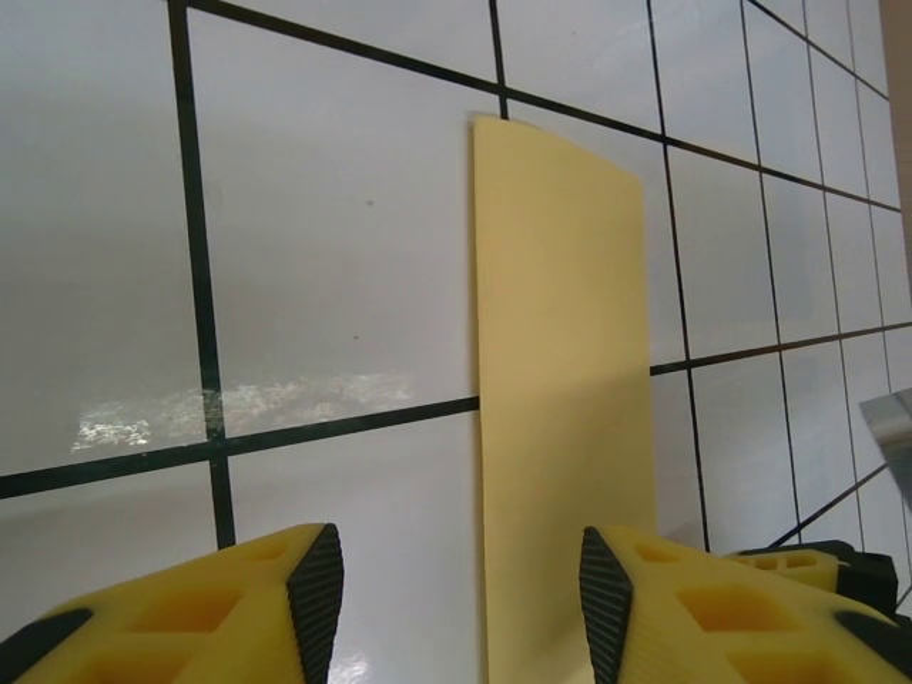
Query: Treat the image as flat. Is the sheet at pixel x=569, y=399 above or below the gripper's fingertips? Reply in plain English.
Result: The sheet at pixel x=569, y=399 appears above the gripper's fingertips in the image.
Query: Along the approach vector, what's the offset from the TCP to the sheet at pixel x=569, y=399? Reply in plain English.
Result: In the gripper's forward direction, the gap from the tips to the sheet at pixel x=569, y=399 measures 98 millimetres.
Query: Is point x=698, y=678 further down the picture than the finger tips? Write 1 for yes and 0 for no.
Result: 1.
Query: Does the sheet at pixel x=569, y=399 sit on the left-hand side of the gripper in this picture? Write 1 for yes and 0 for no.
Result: 0
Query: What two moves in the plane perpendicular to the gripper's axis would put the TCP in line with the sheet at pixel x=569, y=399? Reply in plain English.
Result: The sideways and vertical offset from the gripper's axis to the sheet at pixel x=569, y=399 is 38 millimetres right and 31 millimetres down.
